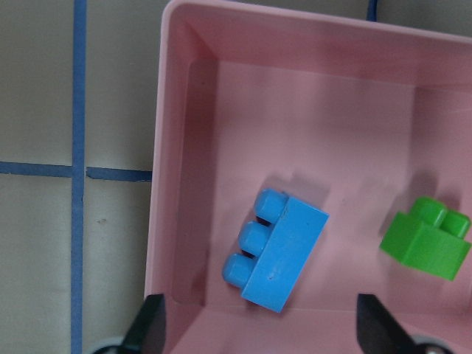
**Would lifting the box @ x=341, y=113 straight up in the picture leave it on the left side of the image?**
no

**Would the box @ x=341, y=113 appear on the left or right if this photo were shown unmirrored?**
right

